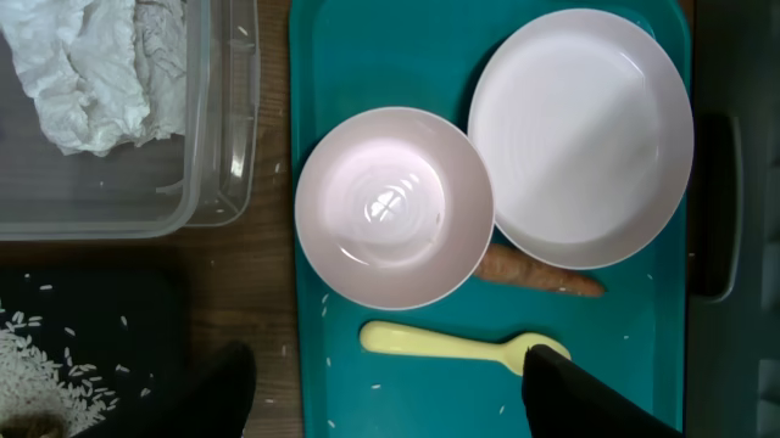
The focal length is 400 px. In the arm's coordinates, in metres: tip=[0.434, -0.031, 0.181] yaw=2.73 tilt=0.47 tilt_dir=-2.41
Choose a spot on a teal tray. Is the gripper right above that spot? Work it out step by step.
Teal tray: pixel (396, 52)
Spot straight below the gripper: (338, 265)
Error right in the picture ≈ 0.042 m
Error up in the picture ≈ 0.145 m
Picture right, in the arm's axes = (cos(yaw), sin(yaw)) = (cos(2.73), sin(2.73)) = (-0.916, 0.400)
Picture up, in the arm's axes = (-sin(yaw), cos(yaw)) = (-0.400, -0.916)
Move = error right × picture right + error up × picture up = 0.042 × (-0.916, 0.400) + 0.145 × (-0.400, -0.916) = (-0.096, -0.116) m
Target = tip + move = (0.434, -0.031) + (-0.096, -0.116) = (0.338, -0.147) m
Length of the move = √((-0.096)² + (-0.116)²) = 0.151 m
Lined up (within 0.02 m)? 0.151 ≥ 0.02, so no
